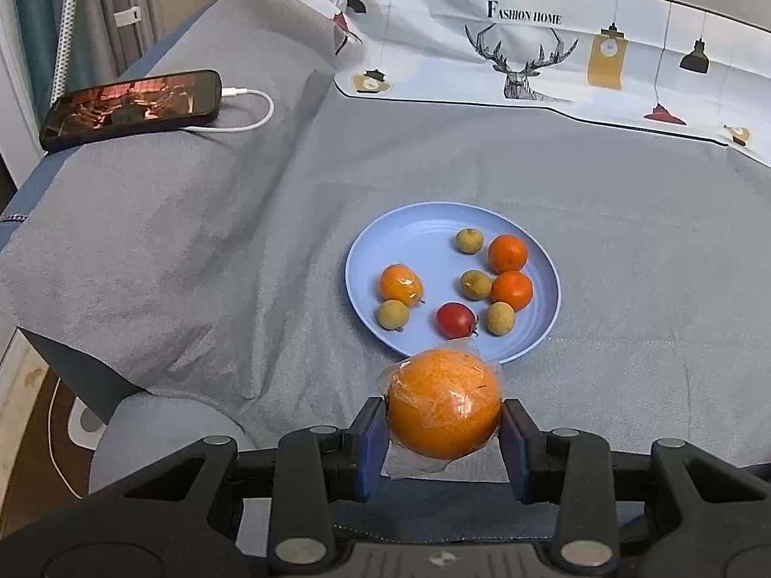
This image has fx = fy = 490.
The orange fruit at pixel (x=444, y=396) is roughly 0.03 meters across.
The depth of the grey cloth at pixel (x=186, y=260) is 0.30 meters.
From the grey cloth at pixel (x=186, y=260) to the red tomato at pixel (x=454, y=319) it is 0.22 meters.
